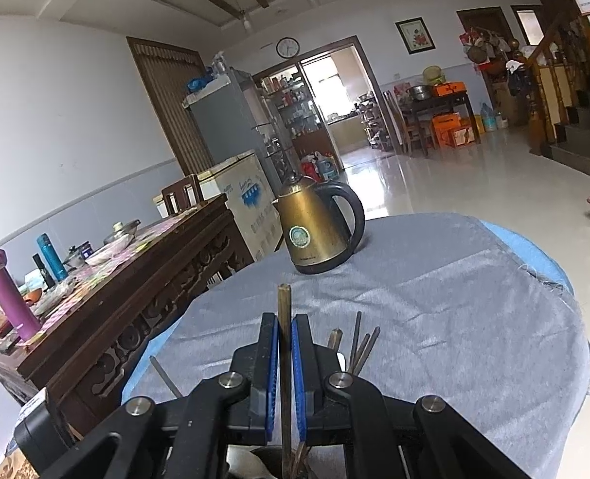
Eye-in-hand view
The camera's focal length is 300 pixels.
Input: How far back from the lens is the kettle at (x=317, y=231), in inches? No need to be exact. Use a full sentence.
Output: Seen from the camera, the kettle at (x=317, y=231) lies at a depth of 26 in.
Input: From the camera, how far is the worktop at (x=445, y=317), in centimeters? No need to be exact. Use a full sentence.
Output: Along the camera's viewing axis, the worktop at (x=445, y=317) is 40 cm out.
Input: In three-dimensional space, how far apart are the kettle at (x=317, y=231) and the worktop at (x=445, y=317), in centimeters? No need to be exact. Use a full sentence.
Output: The vector from the kettle at (x=317, y=231) to the worktop at (x=445, y=317) has a length of 35 cm.
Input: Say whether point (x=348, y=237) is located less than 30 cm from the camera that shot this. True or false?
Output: False
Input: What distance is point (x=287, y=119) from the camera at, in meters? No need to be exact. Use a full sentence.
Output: In camera coordinates, point (x=287, y=119) has a depth of 4.33 m.
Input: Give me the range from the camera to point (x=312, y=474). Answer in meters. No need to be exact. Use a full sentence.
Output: The range from the camera to point (x=312, y=474) is 0.18 m.
